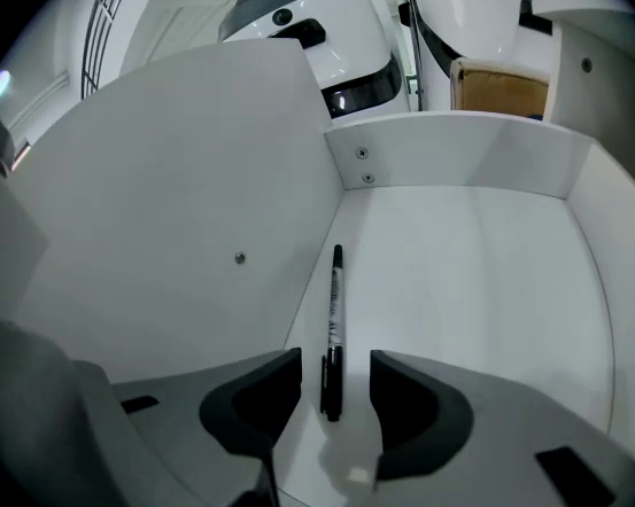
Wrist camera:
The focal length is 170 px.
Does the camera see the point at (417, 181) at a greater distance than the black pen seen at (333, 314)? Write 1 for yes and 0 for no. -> 1
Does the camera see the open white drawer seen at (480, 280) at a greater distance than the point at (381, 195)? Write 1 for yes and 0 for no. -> 0
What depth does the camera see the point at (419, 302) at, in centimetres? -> Approximately 11.8 centimetres.
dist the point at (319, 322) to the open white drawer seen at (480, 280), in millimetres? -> ~141 millimetres
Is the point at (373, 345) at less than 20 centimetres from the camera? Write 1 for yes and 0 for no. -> 1
